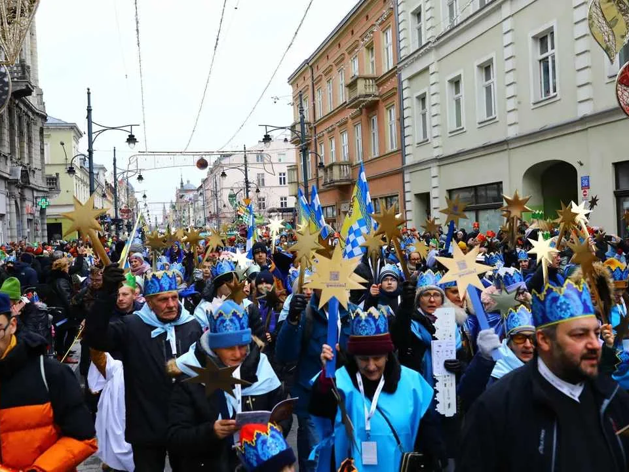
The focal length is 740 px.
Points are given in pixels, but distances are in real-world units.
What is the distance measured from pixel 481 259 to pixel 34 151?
41.8m

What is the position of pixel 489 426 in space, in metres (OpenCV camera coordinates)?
(0.66, 0.72, 2.77)

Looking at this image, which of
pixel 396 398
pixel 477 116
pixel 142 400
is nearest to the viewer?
pixel 396 398

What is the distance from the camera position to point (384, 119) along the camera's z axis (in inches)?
1296

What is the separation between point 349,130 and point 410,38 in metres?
10.1

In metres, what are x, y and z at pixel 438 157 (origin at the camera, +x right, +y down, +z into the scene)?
(4.52, -2.85, 26.77)

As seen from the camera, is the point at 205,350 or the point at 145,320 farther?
the point at 145,320

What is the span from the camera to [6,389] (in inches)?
140

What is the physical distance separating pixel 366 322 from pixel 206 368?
0.93 metres

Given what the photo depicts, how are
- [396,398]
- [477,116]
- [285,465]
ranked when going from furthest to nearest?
[477,116] > [396,398] > [285,465]

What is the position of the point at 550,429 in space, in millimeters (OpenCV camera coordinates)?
(863, 709, 2687)

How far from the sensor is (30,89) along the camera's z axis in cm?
3602

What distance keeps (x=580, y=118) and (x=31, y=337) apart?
1652 centimetres

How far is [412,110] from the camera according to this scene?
2925cm

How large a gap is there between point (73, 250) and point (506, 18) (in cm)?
1410

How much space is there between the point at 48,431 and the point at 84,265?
427 inches

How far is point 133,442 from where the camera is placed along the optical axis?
482 centimetres

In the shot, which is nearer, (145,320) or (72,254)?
(145,320)

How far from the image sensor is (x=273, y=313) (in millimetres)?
7762

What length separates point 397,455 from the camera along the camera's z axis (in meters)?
3.93

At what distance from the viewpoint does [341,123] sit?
3989 cm

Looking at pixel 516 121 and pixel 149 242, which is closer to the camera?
pixel 149 242

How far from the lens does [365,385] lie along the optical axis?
403cm
